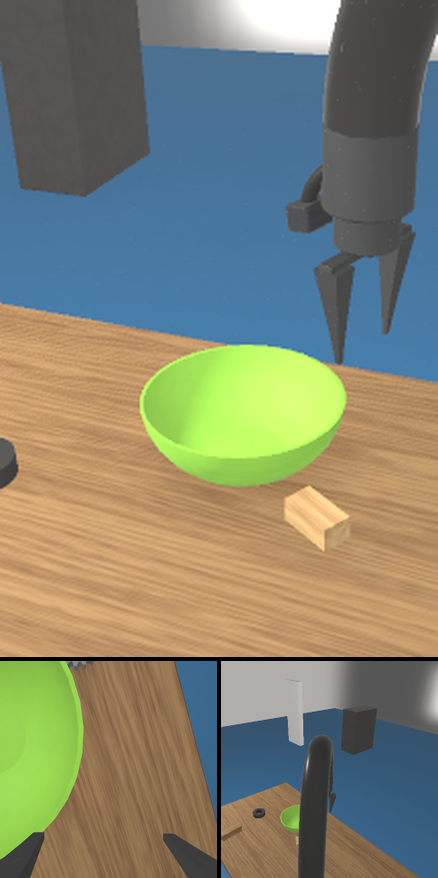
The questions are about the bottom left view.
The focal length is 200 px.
The lateral and vertical move bringing the gripper in line with the bowl is 0.08m left and 0.04m up.
Projected onto the approach axis, the distance from the fingertips to the bowl comes to 0.08m.
